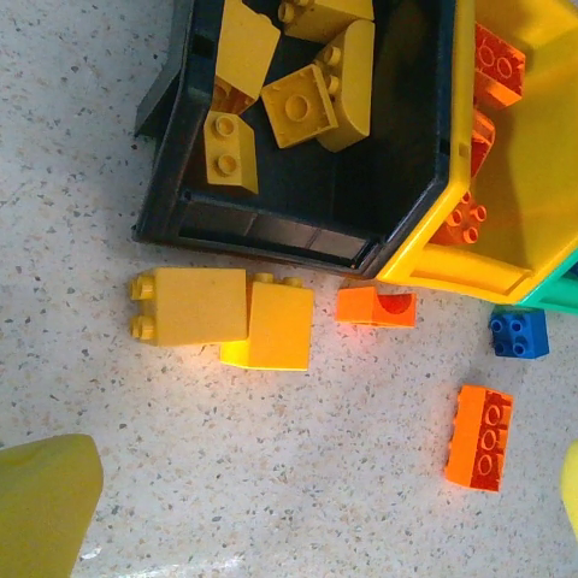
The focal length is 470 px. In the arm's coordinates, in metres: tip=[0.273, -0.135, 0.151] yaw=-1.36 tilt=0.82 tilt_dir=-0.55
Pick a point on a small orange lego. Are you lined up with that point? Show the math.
Small orange lego: pixel (377, 307)
Spot straight below the gripper: (144, 387)
Error right in the image: about 0.107 m
Error up in the image: about 0.037 m
Image right, in the arm's axes = (cos(yaw), sin(yaw)) = (cos(-1.36), sin(-1.36)) = (0.209, -0.978)
Image up, in the arm's axes = (-sin(yaw), cos(yaw)) = (0.978, 0.209)
Move = error right * image right + error up * image up = 0.107 * (0.209, -0.978) + 0.037 * (0.978, 0.209) = (0.059, -0.097) m
Target = tip + move = (0.273, -0.135) + (0.059, -0.097) = (0.332, -0.232) m
Length of the move = sqrt(0.059^2 + (-0.097)^2) = 0.114 m
Lined up (within 0.02 m)? 0.114 >= 0.02, so no
